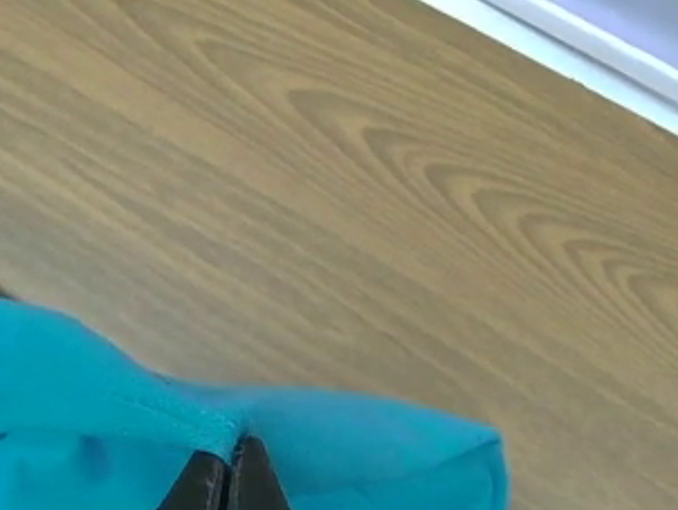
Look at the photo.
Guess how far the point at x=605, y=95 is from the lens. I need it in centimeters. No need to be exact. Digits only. 37
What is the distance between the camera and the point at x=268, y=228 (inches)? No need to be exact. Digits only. 14
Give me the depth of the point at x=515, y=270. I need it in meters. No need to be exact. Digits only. 0.35
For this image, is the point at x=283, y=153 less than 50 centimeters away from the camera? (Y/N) Y.
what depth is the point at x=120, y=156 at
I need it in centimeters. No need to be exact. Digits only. 36
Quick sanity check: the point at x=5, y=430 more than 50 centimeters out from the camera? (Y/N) N.
